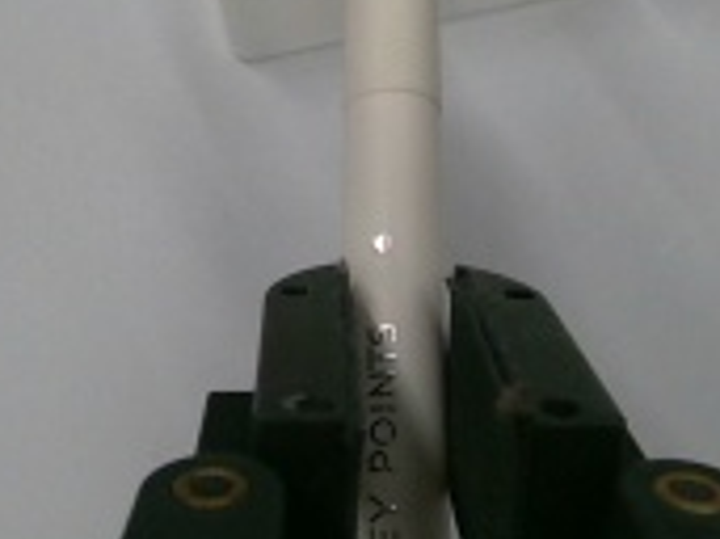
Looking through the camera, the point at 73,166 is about 16 centimeters away.
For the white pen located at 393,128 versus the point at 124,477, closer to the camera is the white pen located at 393,128.
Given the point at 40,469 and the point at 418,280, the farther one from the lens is the point at 40,469.
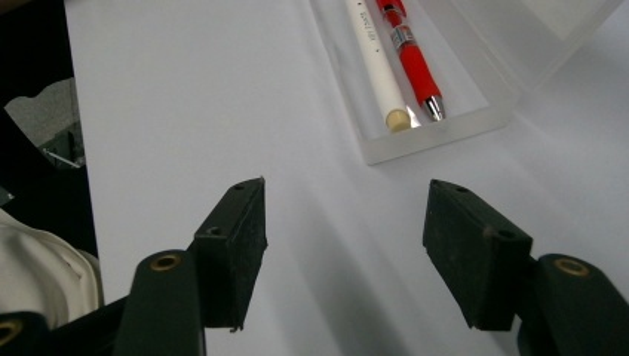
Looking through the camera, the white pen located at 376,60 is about 17 centimeters away.
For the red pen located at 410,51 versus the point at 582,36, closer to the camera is the point at 582,36.
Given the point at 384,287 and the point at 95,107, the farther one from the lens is the point at 95,107.
